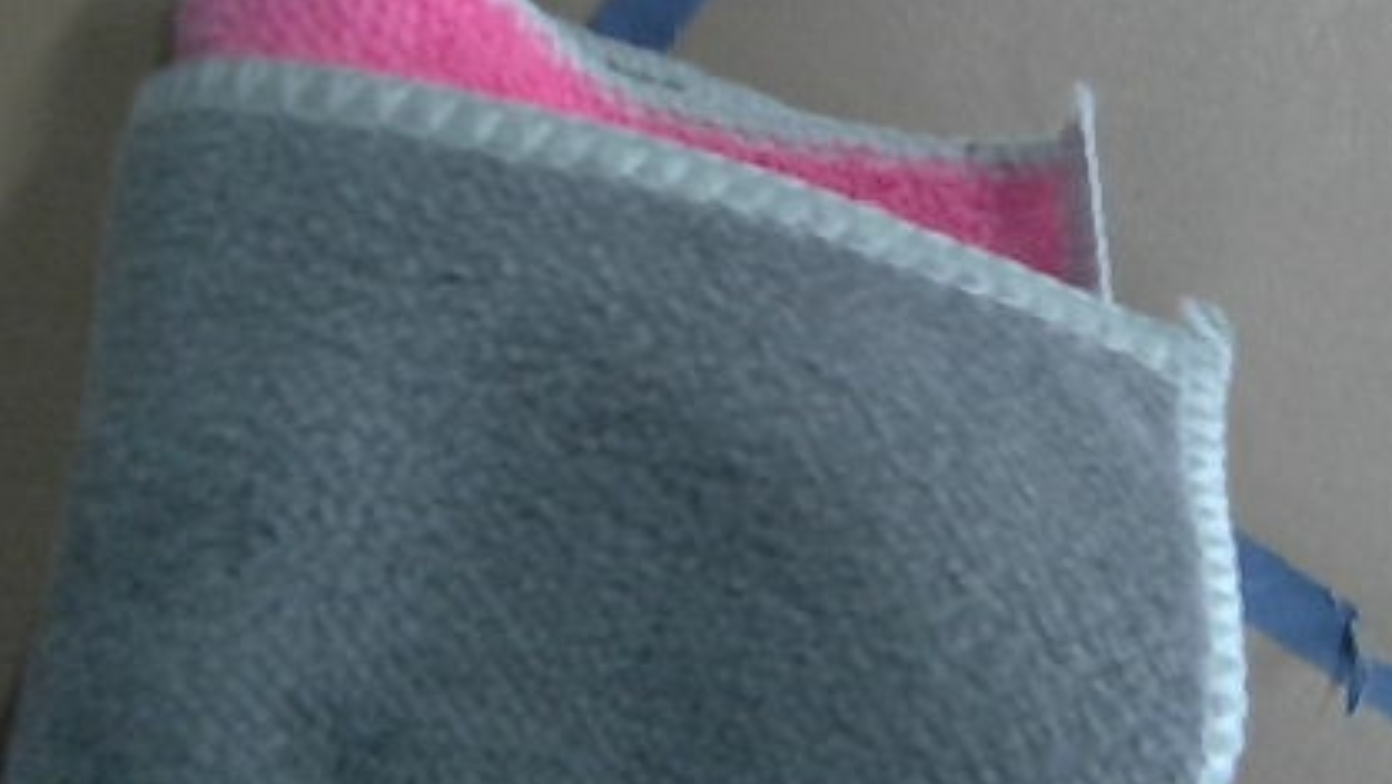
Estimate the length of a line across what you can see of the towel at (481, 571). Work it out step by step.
Physical size ~ 12.7 cm
Endpoints: (75, 466), (1234, 768)
Size in the image = sqrt((1234 - 75)**2 + (768 - 466)**2) = 1198 px
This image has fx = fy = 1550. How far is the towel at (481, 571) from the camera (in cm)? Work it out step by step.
Depth = focal length * physical size / size in the image = 1550 * 12.7 / 1198 = 16.4 cm
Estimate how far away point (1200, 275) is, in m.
0.211
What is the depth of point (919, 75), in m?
0.203
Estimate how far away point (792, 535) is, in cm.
16.2
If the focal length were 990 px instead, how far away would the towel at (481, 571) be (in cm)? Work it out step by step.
Depth = focal length * physical size / size in the image = 990 * 12.7 / 1198 = 10.5 cm
